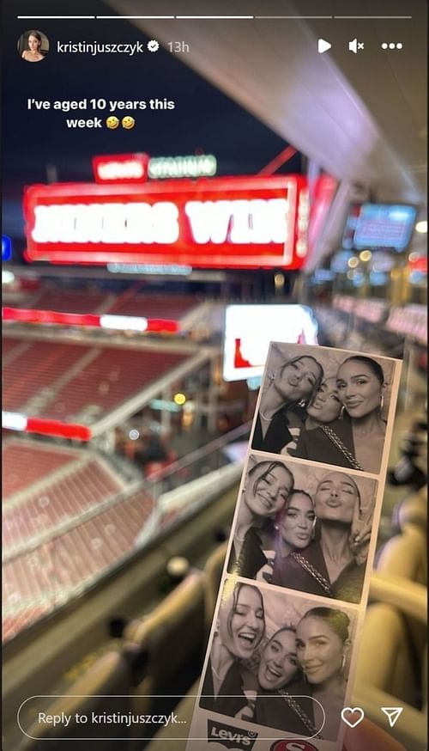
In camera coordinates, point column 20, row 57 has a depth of 10.8 in.
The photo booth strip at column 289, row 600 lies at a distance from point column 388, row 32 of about 9.0 in.
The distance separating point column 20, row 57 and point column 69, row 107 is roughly 1.1 in.
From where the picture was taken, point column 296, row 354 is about 9.5 in away.
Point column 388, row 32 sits 10.9 in from the camera.
